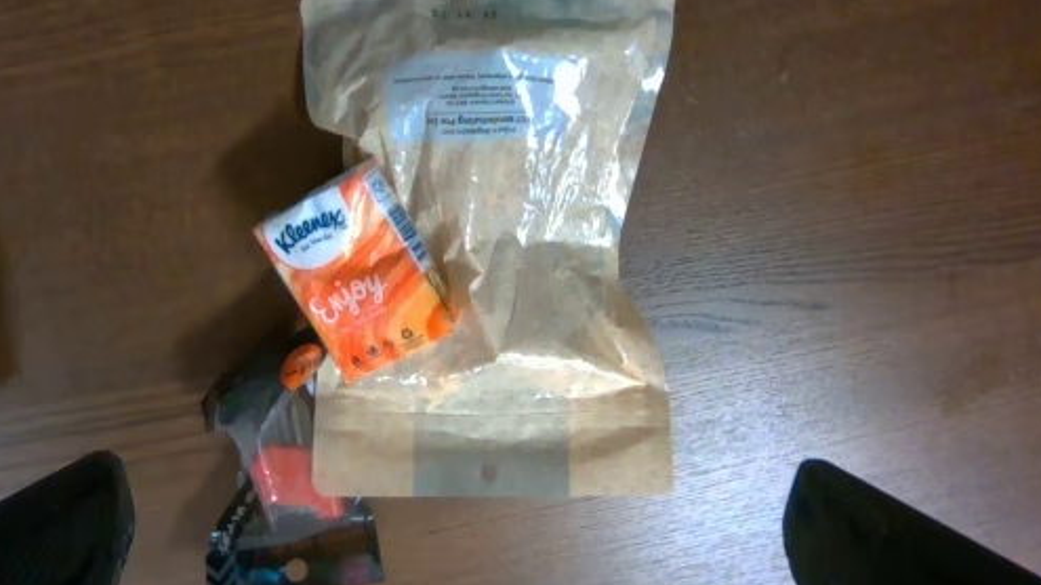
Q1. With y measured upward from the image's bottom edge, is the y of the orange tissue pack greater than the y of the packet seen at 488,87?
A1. No.

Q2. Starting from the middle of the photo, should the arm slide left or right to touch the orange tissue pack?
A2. Left.

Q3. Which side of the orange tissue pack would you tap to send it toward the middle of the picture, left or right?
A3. Left.

